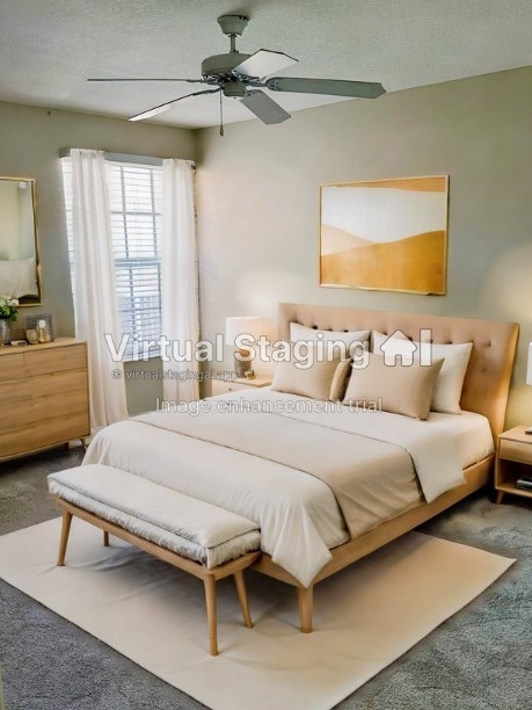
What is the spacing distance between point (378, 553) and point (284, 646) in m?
1.05

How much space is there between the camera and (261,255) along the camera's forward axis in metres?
6.16

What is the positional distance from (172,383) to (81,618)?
3.70 metres

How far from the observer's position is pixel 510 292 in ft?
15.0

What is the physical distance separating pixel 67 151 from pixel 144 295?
1496mm

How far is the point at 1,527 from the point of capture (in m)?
4.13

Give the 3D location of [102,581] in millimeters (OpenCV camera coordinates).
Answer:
(-840, 1164, 3413)

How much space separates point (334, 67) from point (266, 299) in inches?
95.0

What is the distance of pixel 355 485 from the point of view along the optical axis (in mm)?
3312

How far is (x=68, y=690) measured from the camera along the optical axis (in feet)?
8.43

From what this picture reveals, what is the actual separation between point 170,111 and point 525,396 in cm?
361

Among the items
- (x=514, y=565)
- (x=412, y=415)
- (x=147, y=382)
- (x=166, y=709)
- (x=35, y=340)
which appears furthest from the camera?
(x=147, y=382)

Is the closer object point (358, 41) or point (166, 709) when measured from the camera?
point (166, 709)

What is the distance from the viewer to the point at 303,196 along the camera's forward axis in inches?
226

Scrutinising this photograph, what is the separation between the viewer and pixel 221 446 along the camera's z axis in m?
3.81

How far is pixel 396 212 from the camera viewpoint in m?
5.09

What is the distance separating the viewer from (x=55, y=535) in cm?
400

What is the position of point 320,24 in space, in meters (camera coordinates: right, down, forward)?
(0.27, -1.65, 3.39)

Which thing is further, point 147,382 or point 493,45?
point 147,382

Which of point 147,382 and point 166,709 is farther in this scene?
point 147,382

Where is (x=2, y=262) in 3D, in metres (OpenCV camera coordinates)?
(-2.07, -0.72, 5.30)

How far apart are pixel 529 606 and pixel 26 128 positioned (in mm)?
4895

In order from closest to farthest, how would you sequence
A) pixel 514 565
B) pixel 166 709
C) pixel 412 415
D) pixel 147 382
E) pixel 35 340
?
pixel 166 709
pixel 514 565
pixel 412 415
pixel 35 340
pixel 147 382
